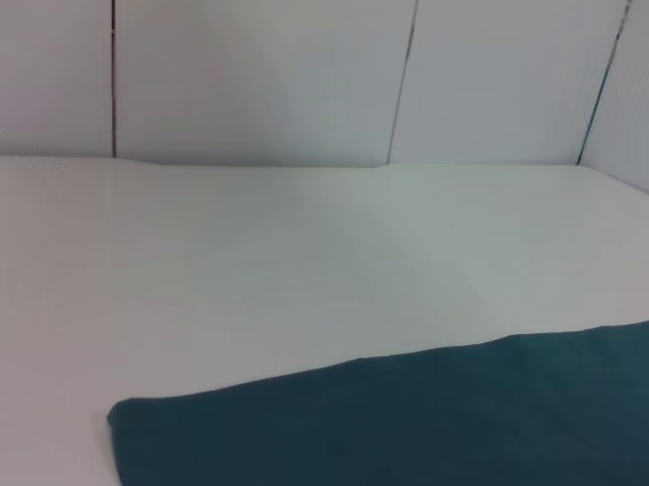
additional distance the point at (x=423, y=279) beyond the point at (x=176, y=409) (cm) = 21
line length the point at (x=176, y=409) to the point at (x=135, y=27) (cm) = 47
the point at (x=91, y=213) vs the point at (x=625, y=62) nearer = point at (x=91, y=213)
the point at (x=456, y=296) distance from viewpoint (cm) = 57
